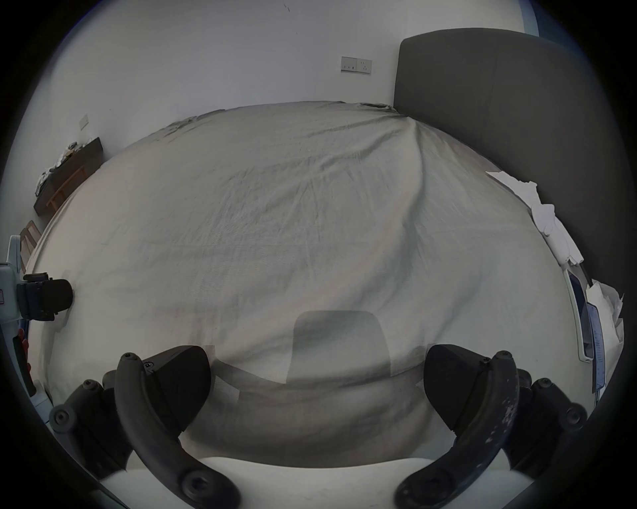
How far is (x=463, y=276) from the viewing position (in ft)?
0.364

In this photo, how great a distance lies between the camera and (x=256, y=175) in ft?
0.646

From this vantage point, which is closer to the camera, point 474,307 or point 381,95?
point 474,307

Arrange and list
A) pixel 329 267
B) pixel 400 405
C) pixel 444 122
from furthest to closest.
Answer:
pixel 444 122 > pixel 329 267 > pixel 400 405

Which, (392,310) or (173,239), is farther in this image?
(173,239)

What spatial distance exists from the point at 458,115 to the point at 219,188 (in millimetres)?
765

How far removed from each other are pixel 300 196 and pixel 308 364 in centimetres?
13.7

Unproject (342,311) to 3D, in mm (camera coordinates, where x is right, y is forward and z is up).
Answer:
(13, 97, -31)

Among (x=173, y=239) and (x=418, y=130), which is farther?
(x=418, y=130)

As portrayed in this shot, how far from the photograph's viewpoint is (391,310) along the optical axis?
9.7 cm

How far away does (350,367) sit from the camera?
0.078m

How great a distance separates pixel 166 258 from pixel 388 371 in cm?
16.9

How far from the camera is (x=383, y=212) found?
0.502 ft

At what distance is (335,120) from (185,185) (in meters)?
0.414

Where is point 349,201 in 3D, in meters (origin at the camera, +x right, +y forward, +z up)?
(0.027, 0.162, 0.048)

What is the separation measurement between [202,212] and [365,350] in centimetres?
17.3

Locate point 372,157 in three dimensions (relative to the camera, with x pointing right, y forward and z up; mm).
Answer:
(76, 237, 138)

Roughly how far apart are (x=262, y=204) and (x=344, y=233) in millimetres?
79

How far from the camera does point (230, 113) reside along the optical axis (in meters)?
0.646

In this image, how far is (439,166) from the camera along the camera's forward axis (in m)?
0.245

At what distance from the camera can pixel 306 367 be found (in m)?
0.079

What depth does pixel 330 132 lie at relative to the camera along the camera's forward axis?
1.068 ft

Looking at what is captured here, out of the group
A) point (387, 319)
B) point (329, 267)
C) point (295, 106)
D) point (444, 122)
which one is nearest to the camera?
point (387, 319)
